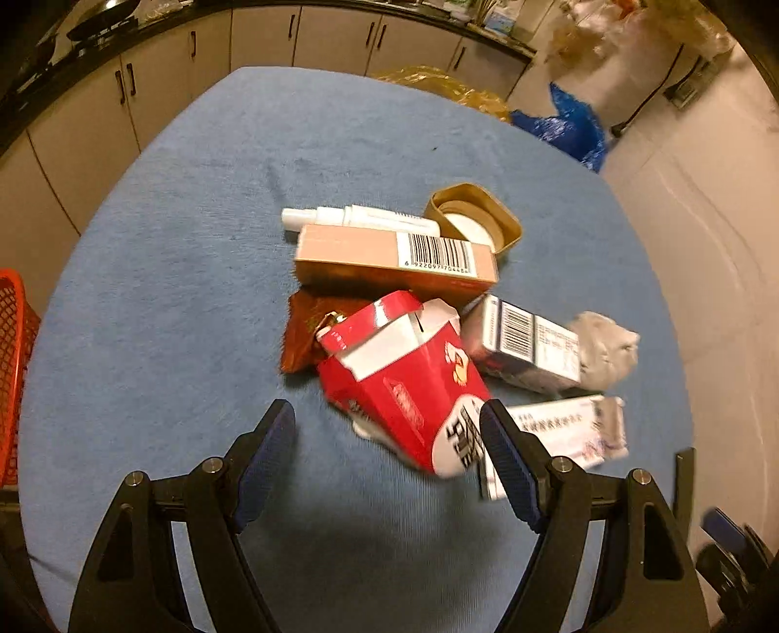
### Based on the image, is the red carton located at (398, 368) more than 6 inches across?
no

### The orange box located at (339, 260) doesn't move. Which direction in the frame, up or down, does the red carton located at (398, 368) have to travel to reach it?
up

